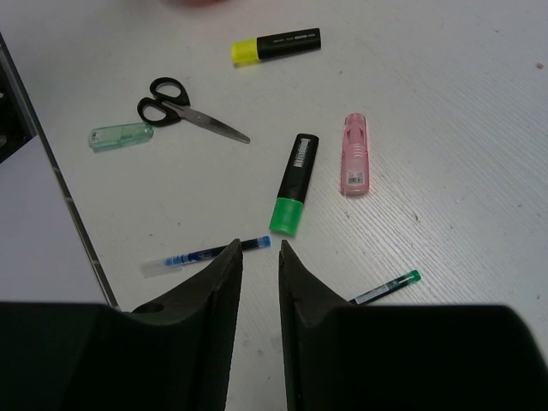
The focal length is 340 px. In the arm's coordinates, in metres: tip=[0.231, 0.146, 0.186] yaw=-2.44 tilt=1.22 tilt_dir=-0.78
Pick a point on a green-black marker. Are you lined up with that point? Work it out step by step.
Green-black marker: pixel (292, 194)
Where the gripper would land if lowered straight down: (311, 287)
Gap right in the image ≈ -0.014 m
Gap up in the image ≈ 0.085 m
Image right, in the arm's axes = (cos(yaw), sin(yaw)) = (cos(-2.44), sin(-2.44)) = (-0.764, -0.645)
Image up, in the arm's axes = (-sin(yaw), cos(yaw)) = (0.645, -0.764)
Move = gap right × image right + gap up × image up = -0.014 × (-0.764, -0.645) + 0.085 × (0.645, -0.764) = (0.066, -0.056) m
Target = tip + move = (0.231, 0.146) + (0.066, -0.056) = (0.297, 0.090) m
Length of the move = √(0.066² + (-0.056)²) = 0.087 m
Lined up (within 0.02 m)? 0.087 ≥ 0.02, so no
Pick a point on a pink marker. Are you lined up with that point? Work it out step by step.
Pink marker: pixel (354, 166)
Where the gripper would land if lowered straight down: (311, 287)
Gap right in the image ≈ 0.046 m
Gap up in the image ≈ 0.109 m
Image right, in the arm's axes = (cos(yaw), sin(yaw)) = (cos(-2.44), sin(-2.44)) = (-0.764, -0.645)
Image up, in the arm's axes = (-sin(yaw), cos(yaw)) = (0.645, -0.764)
Move = gap right × image right + gap up × image up = 0.046 × (-0.764, -0.645) + 0.109 × (0.645, -0.764) = (0.035, -0.113) m
Target = tip + move = (0.231, 0.146) + (0.035, -0.113) = (0.266, 0.033) m
Length of the move = √(0.035² + (-0.113)²) = 0.118 m
Lined up (within 0.02 m)? 0.118 ≥ 0.02, so no
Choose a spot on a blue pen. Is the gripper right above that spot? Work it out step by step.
Blue pen: pixel (158, 267)
Where the gripper would land if lowered straight down: (311, 287)
Gap right in the image ≈ -0.162 m
Gap up in the image ≈ 0.023 m
Image right, in the arm's axes = (cos(yaw), sin(yaw)) = (cos(-2.44), sin(-2.44)) = (-0.764, -0.645)
Image up, in the arm's axes = (-sin(yaw), cos(yaw)) = (0.645, -0.764)
Move = gap right × image right + gap up × image up = -0.162 × (-0.764, -0.645) + 0.023 × (0.645, -0.764) = (0.139, 0.087) m
Target = tip + move = (0.231, 0.146) + (0.139, 0.087) = (0.370, 0.233) m
Length of the move = √(0.139² + 0.087²) = 0.164 m
Lined up (within 0.02 m)? 0.164 ≥ 0.02, so no
